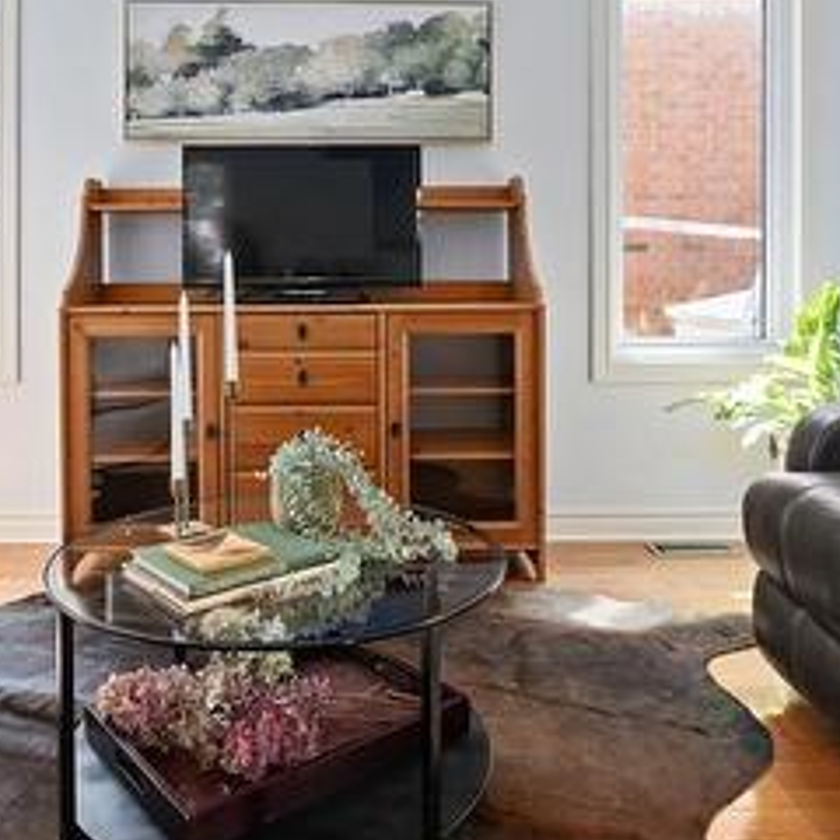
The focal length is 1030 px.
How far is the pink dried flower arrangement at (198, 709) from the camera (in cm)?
162.5
